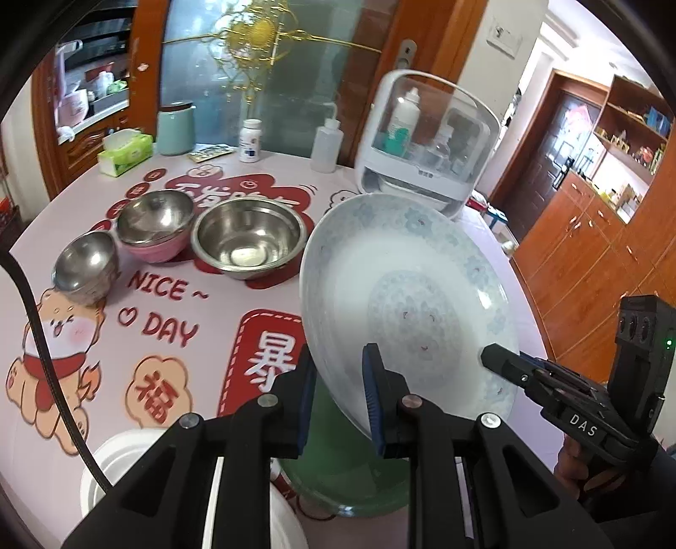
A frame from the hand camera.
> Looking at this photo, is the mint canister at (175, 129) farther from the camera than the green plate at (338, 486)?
Yes
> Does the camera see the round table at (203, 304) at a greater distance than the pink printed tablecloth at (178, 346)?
Yes
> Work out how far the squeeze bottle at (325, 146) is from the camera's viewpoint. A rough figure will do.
Approx. 0.52m
